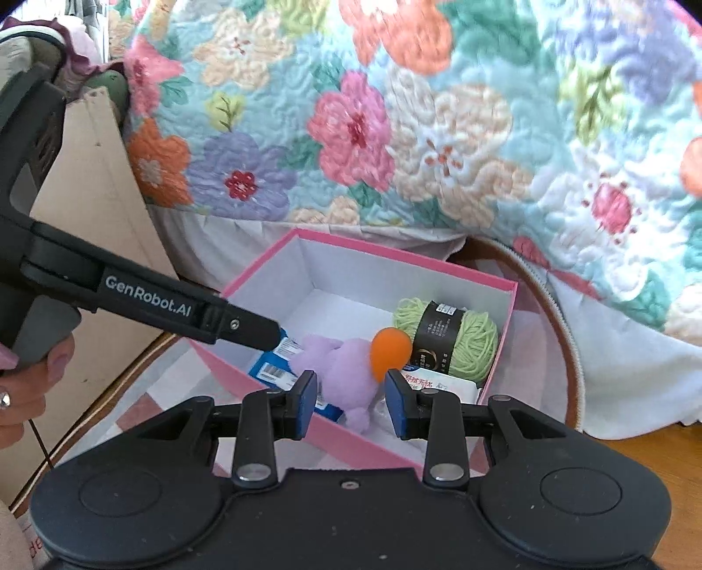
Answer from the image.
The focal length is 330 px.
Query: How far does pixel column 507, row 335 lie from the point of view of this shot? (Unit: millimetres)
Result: Approximately 350 mm
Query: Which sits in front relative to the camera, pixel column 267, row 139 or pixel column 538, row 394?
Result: Pixel column 538, row 394
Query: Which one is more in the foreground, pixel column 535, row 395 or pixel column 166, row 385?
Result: Pixel column 535, row 395
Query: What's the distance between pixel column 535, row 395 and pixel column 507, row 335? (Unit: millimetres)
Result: Approximately 78 mm
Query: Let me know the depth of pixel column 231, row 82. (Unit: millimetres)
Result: Approximately 351 mm
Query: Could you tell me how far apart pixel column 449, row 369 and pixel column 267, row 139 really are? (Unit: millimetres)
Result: Approximately 360 mm
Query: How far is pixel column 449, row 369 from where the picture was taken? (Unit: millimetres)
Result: Approximately 313 mm
